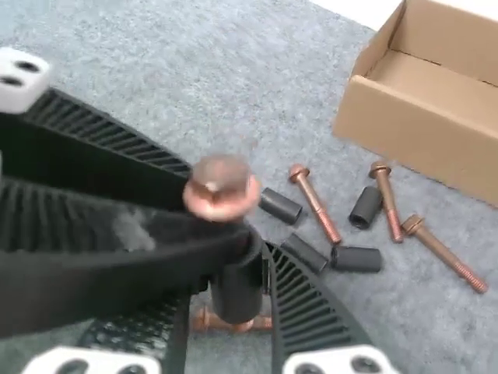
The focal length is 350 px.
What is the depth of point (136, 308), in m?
0.090
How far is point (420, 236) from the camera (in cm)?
28.2
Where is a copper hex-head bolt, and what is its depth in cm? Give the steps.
Location: (379, 171)
Edge pixels: (378, 161), (392, 239)
Apparent span = sqrt((392 - 378)^2 + (239 - 161)^2) = 79 px
Real span ≈ 7.0 cm
Depth = focal length * real span / apparent span = 350 * 7.0 / 79 = 31.0 cm
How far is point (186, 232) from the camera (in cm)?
9.3
